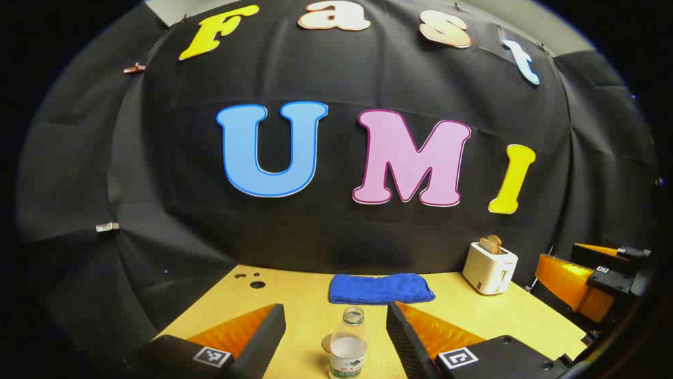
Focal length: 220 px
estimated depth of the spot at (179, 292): 0.553 meters.
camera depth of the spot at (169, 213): 0.604 meters.
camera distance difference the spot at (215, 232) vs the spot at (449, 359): 0.602 meters.
